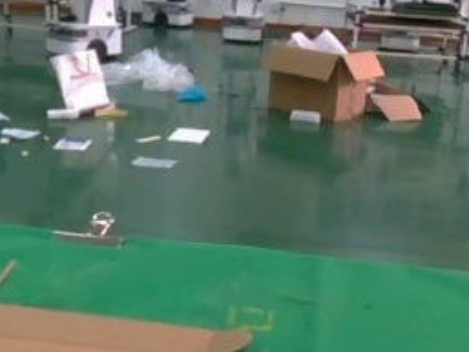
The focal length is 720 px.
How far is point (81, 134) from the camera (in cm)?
358.5
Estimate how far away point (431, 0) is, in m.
5.437
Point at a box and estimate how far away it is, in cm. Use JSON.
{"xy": [322, 82], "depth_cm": 400.3}
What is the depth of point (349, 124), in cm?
408.1
